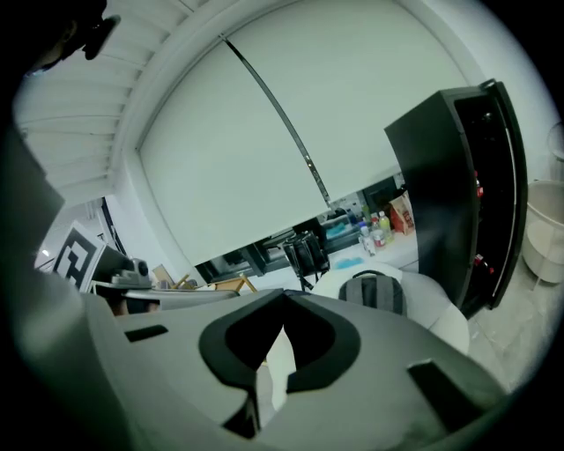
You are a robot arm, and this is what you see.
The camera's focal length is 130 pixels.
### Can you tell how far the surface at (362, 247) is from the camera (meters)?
0.865 meters.

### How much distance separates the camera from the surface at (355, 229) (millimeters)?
1039 millimeters.

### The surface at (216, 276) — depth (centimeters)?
166.8 centimeters.

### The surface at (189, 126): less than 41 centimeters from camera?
No.

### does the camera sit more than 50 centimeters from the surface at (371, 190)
Yes.

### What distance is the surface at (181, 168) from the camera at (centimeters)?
101.2 centimeters.

